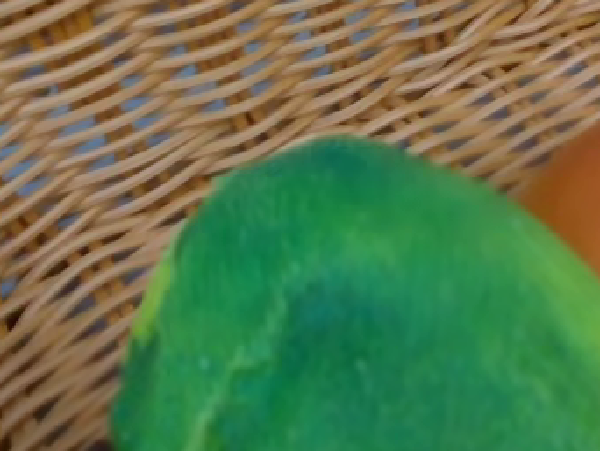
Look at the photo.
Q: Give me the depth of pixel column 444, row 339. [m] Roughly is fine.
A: Its depth is about 0.09 m.
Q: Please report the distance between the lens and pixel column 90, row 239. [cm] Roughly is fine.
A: The depth is 21 cm.
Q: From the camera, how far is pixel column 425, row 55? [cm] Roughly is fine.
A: I'd estimate 23 cm.
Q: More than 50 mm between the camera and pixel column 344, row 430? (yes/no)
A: Yes.
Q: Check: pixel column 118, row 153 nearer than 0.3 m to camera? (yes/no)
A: Yes.
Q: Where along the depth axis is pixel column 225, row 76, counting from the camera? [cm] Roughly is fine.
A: 21 cm, roughly.
